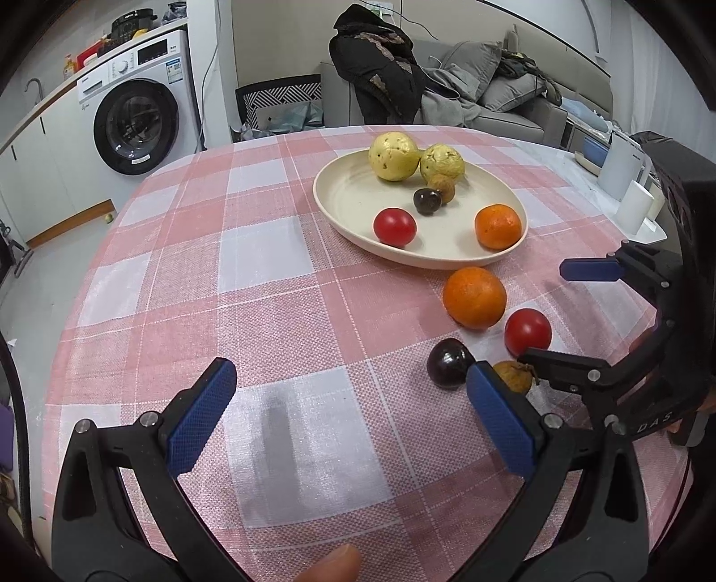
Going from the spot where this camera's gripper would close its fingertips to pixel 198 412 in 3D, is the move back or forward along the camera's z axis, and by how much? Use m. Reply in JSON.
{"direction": "back", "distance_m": 0.056}

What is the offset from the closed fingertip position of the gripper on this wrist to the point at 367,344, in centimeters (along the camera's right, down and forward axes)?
(0.9, 0.2, 2.5)

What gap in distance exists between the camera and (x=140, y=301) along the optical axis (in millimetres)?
172

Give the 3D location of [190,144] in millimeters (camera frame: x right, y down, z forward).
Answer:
(-753, -635, 1014)

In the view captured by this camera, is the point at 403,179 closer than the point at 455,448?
No

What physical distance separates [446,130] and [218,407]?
0.548 metres

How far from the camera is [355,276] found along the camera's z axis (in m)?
0.192

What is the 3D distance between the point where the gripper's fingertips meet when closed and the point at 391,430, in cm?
4.5

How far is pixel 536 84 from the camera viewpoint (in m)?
1.063

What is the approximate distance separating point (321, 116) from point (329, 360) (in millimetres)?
1785

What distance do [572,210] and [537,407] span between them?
0.307 metres

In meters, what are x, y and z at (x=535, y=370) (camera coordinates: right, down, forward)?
(0.102, 0.050, 0.121)

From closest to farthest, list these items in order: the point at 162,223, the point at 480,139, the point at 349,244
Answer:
the point at 349,244 → the point at 162,223 → the point at 480,139

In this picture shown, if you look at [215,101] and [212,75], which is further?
[215,101]

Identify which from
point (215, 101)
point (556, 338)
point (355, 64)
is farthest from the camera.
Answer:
point (215, 101)

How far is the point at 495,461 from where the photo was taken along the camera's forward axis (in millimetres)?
105

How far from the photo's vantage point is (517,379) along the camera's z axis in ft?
0.374

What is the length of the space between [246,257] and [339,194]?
108 millimetres

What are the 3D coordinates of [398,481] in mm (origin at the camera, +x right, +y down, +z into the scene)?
(22, 95, 103)

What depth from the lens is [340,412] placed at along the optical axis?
0.128m

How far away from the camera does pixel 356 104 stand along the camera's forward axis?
0.931 metres

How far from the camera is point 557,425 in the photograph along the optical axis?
5.7cm

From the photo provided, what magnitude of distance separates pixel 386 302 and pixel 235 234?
144 mm

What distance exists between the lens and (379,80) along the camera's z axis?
788 millimetres

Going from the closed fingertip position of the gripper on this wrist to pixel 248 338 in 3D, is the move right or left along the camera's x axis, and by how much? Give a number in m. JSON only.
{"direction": "left", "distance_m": 0.062}

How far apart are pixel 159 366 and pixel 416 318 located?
0.554 feet

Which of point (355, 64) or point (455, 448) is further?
point (355, 64)
